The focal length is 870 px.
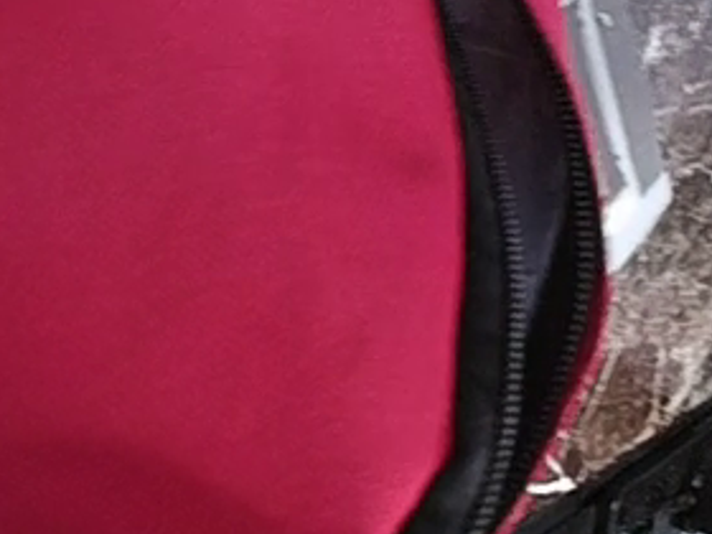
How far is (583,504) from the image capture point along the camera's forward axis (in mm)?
406

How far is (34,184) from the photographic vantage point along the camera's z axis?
0.129 m

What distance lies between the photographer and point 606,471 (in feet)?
1.344

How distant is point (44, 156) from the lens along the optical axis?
0.130 m

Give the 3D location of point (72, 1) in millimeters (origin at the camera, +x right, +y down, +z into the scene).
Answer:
(-44, -43, 131)

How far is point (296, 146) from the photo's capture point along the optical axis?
0.472 feet

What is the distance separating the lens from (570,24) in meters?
0.260

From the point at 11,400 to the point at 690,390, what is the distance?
15.74 inches

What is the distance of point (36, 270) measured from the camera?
0.129 m

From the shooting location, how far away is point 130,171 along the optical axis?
135 millimetres

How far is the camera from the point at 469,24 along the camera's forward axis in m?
0.156

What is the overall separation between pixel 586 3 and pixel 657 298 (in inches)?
6.98

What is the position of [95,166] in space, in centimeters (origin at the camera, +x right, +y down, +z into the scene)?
(-4.1, -1.6, 13.3)

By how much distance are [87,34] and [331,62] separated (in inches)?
1.62

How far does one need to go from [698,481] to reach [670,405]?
0.053 meters

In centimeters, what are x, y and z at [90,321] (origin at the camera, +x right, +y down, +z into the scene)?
(-4.1, 0.8, 13.1)

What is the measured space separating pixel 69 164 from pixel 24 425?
0.137 feet

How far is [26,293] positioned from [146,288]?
0.062 ft
